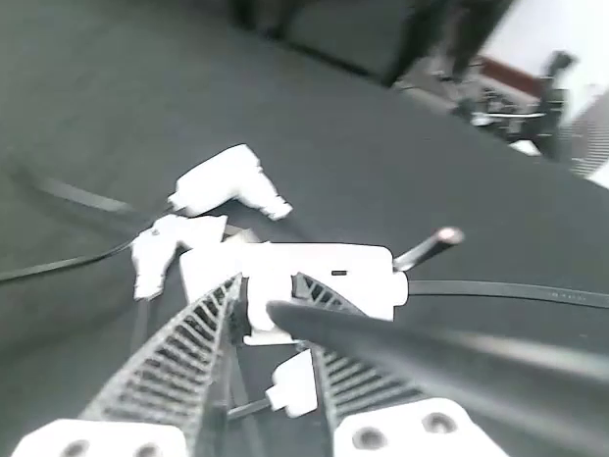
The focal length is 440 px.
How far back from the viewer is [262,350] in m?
0.268

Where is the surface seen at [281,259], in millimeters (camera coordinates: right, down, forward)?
(-7, 9, 132)

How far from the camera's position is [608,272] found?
13.75 inches

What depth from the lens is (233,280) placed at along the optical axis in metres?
0.126

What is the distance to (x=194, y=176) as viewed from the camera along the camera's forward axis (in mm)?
298

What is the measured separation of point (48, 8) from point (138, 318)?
303 mm

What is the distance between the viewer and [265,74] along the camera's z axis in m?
0.393

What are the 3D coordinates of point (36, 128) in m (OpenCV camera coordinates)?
(-0.193, -0.072, 0.319)

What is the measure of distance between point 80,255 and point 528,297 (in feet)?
0.998

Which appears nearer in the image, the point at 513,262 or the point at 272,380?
the point at 272,380

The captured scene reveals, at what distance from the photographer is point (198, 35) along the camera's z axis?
0.403m

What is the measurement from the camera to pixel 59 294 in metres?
0.262

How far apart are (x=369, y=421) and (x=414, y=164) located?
0.316m

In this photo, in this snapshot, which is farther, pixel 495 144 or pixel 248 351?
pixel 495 144

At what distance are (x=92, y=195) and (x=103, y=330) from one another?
0.313 feet

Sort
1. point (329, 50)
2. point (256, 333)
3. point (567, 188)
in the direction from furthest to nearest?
point (329, 50), point (567, 188), point (256, 333)

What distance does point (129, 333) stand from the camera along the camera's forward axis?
0.846 feet
